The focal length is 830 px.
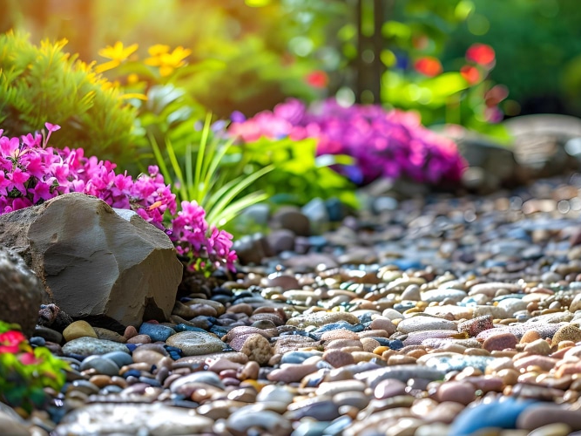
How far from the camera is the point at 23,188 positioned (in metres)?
3.27

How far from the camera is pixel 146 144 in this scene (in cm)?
504

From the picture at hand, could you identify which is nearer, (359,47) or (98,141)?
(98,141)

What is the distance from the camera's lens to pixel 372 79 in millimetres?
8960

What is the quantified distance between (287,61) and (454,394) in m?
9.15

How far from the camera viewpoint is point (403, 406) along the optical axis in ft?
7.21

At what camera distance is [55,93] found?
4016 millimetres

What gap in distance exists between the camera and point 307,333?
3.15 meters

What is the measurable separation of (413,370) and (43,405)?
105 centimetres

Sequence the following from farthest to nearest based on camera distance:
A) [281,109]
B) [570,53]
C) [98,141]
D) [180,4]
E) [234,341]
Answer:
[570,53]
[180,4]
[281,109]
[98,141]
[234,341]

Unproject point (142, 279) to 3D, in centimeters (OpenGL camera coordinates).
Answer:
(-54, -22, -304)

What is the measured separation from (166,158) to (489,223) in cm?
232

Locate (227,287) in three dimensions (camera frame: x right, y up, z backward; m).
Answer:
(-0.30, -0.33, -4.00)

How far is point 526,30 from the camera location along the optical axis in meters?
16.4

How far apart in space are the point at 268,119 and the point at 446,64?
9.94m

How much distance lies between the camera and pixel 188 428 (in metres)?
2.09

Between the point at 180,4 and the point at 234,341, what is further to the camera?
the point at 180,4

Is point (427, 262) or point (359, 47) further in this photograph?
point (359, 47)

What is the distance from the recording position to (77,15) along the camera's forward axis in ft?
22.2

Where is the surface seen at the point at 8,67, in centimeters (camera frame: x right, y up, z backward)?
(-136, 73, -406)

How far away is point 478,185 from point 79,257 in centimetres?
490

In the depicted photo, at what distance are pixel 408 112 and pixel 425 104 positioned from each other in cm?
41

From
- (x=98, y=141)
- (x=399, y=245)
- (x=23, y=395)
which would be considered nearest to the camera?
(x=23, y=395)
